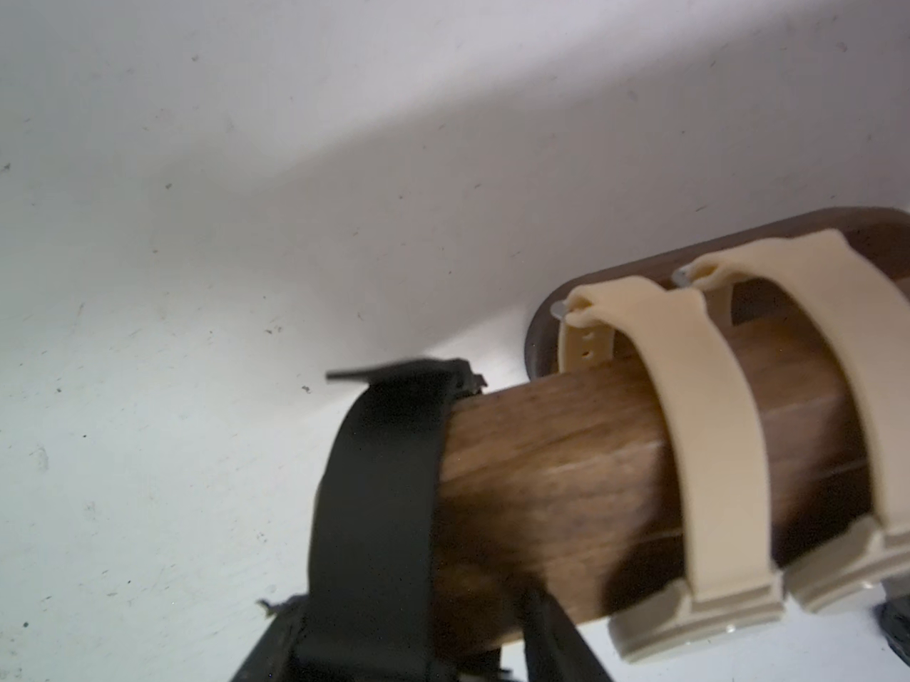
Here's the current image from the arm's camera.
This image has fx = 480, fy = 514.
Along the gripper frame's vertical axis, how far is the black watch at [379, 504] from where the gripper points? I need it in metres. up 0.030 metres
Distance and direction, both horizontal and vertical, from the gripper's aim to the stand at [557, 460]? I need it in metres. right 0.022 metres and up 0.037 metres
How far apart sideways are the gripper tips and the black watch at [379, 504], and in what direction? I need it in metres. left 0.008 metres
